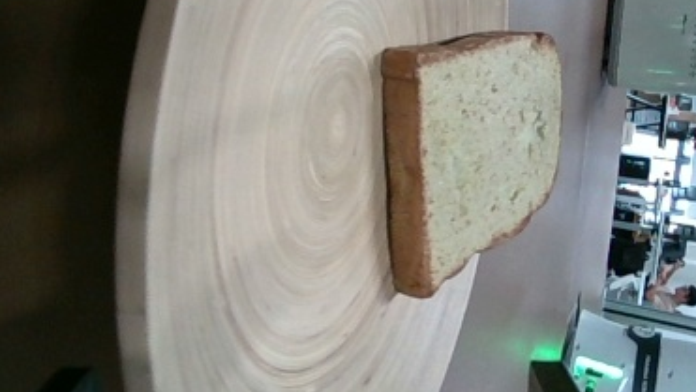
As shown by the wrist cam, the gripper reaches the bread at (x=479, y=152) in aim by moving up.
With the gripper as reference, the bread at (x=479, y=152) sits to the right.
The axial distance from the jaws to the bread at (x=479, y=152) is 7.8 inches.
